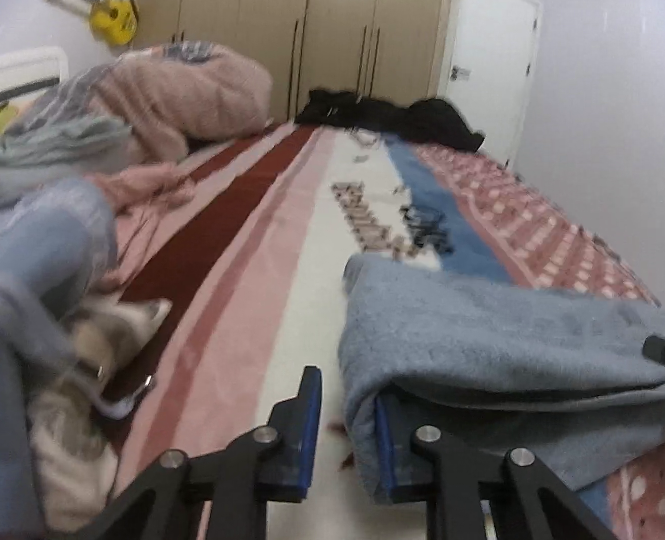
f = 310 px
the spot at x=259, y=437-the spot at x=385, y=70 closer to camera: The spot at x=259, y=437
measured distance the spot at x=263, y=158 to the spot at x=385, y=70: 1557 mm
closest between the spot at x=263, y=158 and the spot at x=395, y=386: The spot at x=395, y=386
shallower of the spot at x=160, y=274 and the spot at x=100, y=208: The spot at x=100, y=208
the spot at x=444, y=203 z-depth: 460 mm
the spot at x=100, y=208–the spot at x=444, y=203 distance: 449 mm
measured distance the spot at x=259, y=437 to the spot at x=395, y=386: 48 mm
